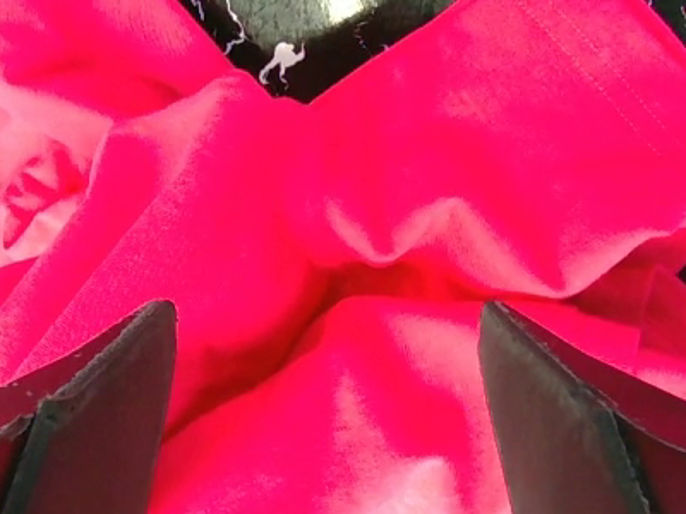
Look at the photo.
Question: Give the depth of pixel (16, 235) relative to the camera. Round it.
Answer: About 31 centimeters.

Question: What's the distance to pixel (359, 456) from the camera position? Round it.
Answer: About 19 centimeters.

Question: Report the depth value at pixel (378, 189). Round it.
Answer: About 21 centimeters.

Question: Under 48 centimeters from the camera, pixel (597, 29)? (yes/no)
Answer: Yes.

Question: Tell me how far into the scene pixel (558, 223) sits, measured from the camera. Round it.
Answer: About 20 centimeters.

